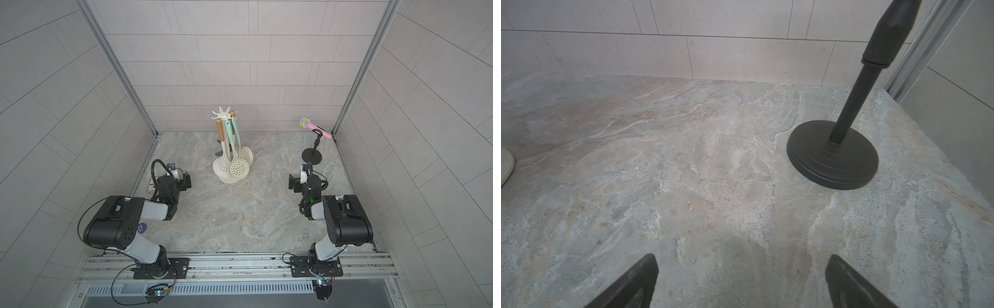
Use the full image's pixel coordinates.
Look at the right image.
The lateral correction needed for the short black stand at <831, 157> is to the right.
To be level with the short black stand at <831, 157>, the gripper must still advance 5.5in.
